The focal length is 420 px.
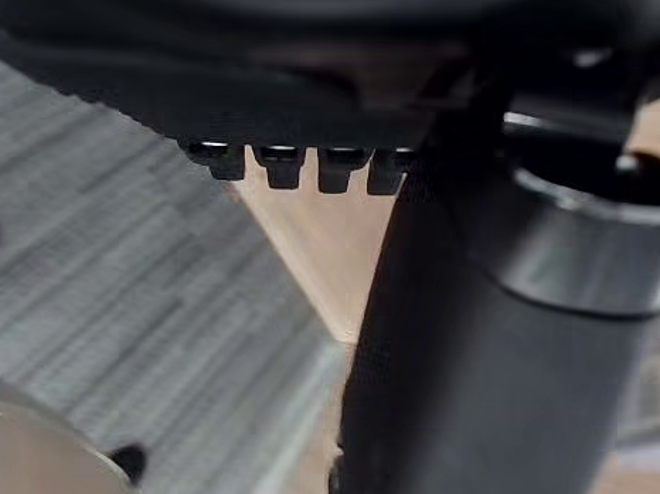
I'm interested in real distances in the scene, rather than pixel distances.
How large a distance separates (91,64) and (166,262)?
667 mm

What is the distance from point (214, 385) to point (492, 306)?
2.537ft

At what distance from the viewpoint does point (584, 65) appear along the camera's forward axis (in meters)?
0.048

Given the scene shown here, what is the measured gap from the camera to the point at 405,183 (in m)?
0.065

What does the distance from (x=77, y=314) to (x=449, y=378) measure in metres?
0.665

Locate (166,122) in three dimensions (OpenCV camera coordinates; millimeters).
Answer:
(-30, -22, 75)

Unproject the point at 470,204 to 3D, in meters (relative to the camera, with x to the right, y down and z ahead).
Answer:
(0.016, -0.005, 0.049)

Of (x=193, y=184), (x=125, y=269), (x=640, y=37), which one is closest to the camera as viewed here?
(x=640, y=37)

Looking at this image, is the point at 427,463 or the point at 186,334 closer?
the point at 427,463

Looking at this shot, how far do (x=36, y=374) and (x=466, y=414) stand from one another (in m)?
0.673

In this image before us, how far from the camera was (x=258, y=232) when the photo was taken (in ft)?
2.654

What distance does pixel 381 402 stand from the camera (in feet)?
0.205

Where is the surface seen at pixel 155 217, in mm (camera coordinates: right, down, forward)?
(-281, -48, 671)

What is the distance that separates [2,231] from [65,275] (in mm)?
94

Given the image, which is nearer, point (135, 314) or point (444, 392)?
point (444, 392)

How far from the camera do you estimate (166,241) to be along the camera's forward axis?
2.246 feet

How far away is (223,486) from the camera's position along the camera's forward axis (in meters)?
0.759

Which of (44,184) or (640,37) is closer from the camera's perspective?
(640,37)

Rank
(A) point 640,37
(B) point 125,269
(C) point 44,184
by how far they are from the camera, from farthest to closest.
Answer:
(B) point 125,269
(C) point 44,184
(A) point 640,37

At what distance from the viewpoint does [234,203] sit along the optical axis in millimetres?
771

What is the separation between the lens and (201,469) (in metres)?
0.729

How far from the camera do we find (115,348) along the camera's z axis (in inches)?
24.82

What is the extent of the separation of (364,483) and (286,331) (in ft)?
2.663
